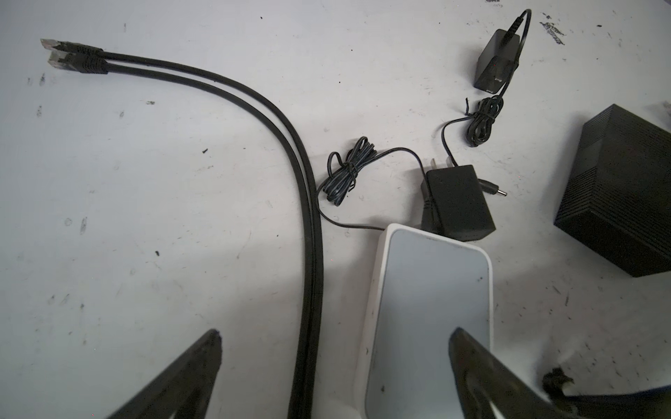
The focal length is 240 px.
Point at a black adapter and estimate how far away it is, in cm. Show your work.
Location: (455, 215)
Edges: (450, 237), (469, 165)
Size in pixels = √((469 - 450)² + (237 - 165)²) = 74 px
Real size ≈ 5.5 cm
Depth = focal length × real size / size in pixels = 240 × 5.5 / 74 = 17.8 cm
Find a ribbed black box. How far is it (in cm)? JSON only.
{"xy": [613, 211], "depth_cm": 17.4}
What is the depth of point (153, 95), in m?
0.214
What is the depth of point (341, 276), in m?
0.164
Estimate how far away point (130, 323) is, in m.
0.141
